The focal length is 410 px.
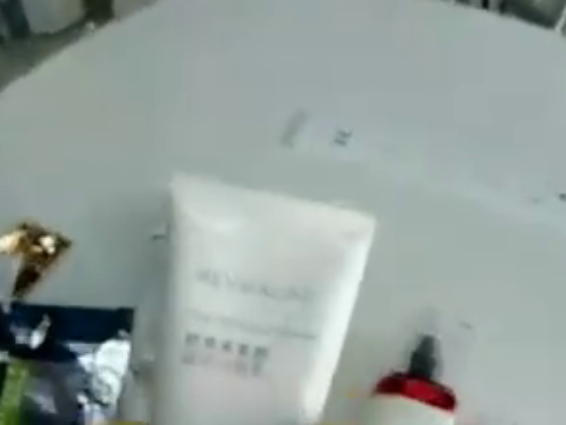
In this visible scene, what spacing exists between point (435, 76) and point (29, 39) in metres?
3.737

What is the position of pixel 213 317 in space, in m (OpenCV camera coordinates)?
(-0.016, 0.025, 0.092)

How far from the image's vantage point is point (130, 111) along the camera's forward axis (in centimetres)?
38.7

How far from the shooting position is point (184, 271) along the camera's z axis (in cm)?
9.3

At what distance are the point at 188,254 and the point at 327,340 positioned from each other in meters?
0.040

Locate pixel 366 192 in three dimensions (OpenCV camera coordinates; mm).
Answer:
(60, -15, 291)

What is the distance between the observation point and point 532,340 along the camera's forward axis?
0.202 metres

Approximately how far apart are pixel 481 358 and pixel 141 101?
38.2cm

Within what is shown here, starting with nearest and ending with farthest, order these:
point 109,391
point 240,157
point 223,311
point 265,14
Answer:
1. point 223,311
2. point 109,391
3. point 240,157
4. point 265,14

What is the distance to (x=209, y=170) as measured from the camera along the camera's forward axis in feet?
1.017

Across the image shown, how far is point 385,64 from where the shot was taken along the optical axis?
45.1cm

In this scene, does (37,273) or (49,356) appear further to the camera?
(37,273)

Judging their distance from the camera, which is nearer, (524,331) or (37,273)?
(524,331)

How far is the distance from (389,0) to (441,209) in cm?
55.5

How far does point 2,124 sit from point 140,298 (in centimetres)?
34.3

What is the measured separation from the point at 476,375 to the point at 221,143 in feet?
0.842

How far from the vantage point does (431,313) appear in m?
0.219

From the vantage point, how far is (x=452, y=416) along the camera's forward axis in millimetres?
145

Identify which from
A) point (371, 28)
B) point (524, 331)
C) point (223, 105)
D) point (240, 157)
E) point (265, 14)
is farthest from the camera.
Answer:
point (265, 14)

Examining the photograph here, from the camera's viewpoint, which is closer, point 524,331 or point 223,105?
point 524,331

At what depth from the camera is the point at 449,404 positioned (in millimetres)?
147

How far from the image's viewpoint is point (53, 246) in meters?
0.253

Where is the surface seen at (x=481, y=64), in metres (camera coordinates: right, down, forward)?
(0.265, -0.196, 0.470)
